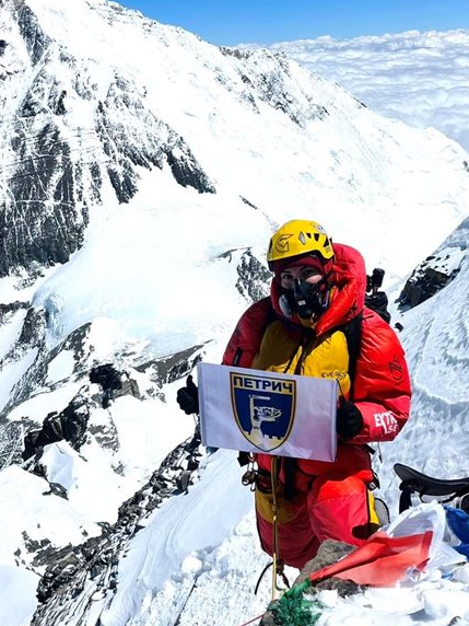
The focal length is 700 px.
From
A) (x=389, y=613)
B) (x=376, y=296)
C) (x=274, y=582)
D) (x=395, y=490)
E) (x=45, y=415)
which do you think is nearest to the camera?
(x=389, y=613)

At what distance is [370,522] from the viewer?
19.6 feet

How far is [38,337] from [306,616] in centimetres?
7652

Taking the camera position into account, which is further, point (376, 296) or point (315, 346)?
point (376, 296)

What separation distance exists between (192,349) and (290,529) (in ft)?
136

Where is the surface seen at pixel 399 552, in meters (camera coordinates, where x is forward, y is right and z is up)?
(5.04, 1.17, -1.69)

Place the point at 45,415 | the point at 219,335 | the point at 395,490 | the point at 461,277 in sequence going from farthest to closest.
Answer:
the point at 219,335 → the point at 45,415 → the point at 461,277 → the point at 395,490

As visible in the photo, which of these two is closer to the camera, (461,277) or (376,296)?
(376,296)

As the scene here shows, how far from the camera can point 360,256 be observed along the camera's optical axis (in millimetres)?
5986

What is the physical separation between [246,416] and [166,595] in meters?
6.54

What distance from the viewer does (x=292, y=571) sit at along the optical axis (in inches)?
359

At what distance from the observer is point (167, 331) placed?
63.1 metres

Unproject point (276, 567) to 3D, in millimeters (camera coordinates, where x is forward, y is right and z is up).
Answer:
(6179, 360, -2203)

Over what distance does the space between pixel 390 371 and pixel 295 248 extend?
132cm

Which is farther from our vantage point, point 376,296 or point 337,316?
point 376,296

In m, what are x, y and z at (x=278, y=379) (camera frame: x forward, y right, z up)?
(5.78, 0.36, -0.54)

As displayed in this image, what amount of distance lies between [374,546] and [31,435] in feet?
119

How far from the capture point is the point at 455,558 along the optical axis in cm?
507

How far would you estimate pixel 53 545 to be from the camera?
27262mm

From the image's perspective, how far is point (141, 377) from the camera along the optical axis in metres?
41.1

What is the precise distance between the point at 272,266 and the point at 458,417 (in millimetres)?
4534

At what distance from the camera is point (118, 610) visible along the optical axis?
12625mm

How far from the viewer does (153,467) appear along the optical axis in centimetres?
3332
